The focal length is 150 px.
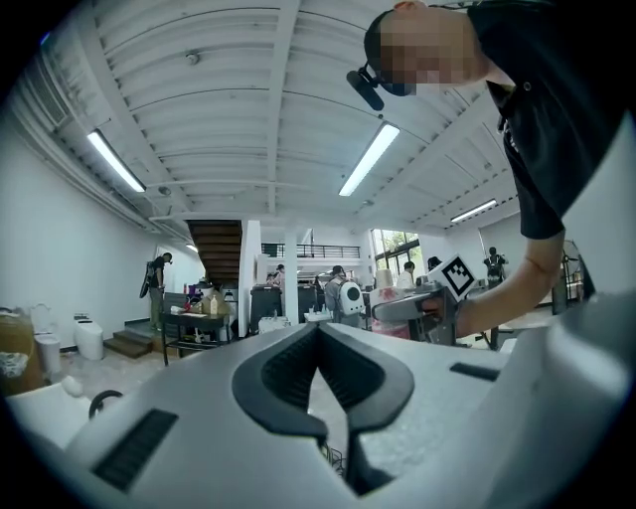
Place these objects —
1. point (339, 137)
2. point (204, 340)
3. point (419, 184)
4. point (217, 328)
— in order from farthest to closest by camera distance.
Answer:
1. point (419, 184)
2. point (204, 340)
3. point (217, 328)
4. point (339, 137)

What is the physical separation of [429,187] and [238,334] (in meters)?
4.656

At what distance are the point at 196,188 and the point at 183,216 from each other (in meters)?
0.786

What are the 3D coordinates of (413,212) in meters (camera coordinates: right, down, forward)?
(2.437, -0.982, 3.293)

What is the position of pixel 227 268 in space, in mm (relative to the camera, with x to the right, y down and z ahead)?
(-2541, 499, 3869)

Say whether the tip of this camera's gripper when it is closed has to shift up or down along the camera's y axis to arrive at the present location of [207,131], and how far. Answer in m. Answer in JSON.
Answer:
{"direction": "up", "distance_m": 1.374}

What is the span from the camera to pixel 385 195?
2400mm

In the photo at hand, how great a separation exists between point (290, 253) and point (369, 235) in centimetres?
424.9

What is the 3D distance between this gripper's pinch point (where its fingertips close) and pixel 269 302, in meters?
2.795

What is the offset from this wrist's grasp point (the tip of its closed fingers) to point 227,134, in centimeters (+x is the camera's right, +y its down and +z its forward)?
(-100.4, -135.7, 115.5)

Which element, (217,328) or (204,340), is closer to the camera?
(217,328)

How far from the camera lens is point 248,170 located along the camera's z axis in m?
1.882

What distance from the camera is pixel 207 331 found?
2.091 metres

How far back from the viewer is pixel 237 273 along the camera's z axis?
13.335 feet

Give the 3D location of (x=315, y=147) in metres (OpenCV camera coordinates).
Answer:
(-0.011, -1.268, 1.610)

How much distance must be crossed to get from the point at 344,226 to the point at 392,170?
1581 millimetres

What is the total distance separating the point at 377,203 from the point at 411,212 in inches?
56.54

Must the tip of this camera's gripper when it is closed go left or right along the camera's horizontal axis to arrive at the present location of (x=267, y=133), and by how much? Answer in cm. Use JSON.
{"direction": "left", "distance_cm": 47.9}

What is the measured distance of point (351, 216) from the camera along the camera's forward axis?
3.376 m

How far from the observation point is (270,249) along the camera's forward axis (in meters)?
5.495

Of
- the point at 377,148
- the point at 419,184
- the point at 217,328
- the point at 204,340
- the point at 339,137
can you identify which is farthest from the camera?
the point at 419,184

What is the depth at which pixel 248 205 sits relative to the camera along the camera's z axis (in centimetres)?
266.4

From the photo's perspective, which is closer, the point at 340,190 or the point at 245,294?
the point at 340,190

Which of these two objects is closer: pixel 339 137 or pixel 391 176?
pixel 339 137

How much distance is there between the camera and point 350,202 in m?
2.900

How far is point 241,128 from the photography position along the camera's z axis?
4.069ft

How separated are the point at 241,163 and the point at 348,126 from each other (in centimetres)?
142.3
